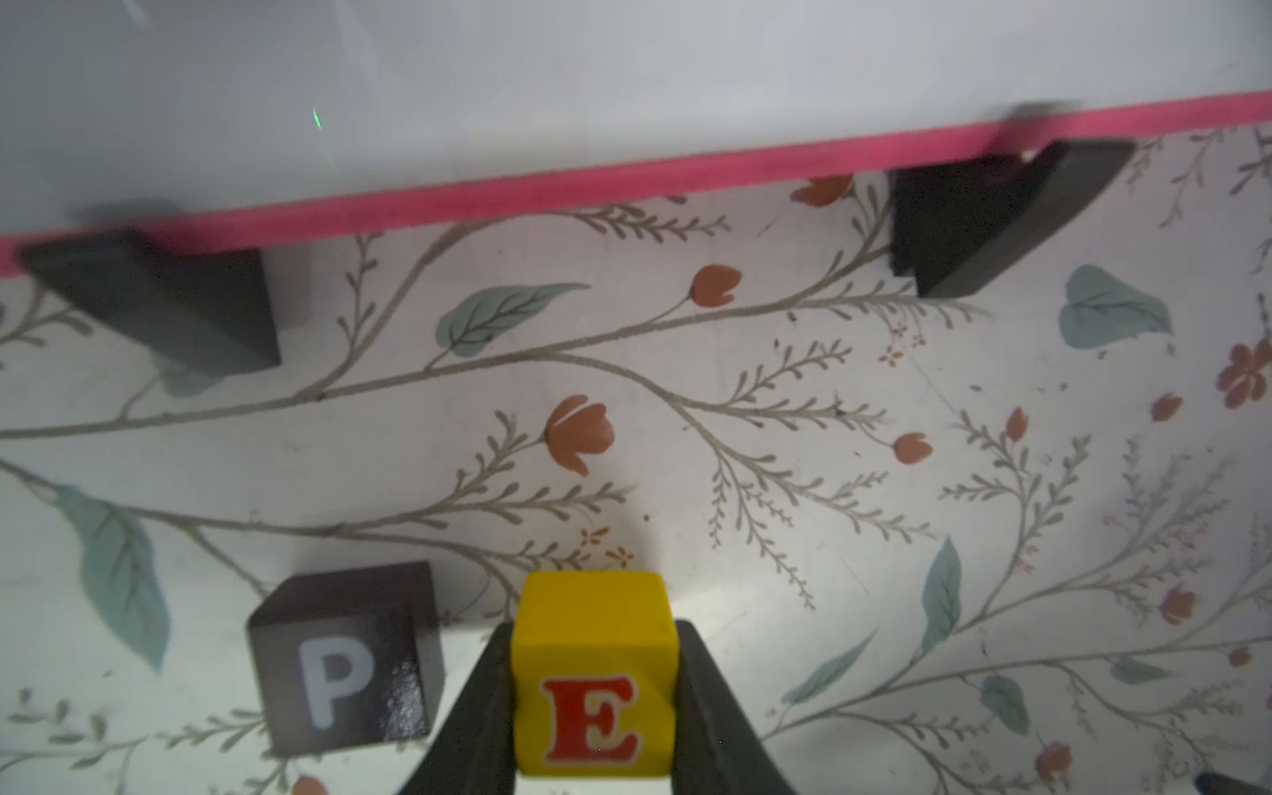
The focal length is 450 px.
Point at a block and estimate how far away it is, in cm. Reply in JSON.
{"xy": [593, 631], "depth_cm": 8.0}
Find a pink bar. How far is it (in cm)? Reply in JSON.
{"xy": [275, 224], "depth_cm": 6.6}
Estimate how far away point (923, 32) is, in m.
0.066
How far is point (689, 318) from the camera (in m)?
0.101
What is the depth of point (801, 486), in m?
0.109
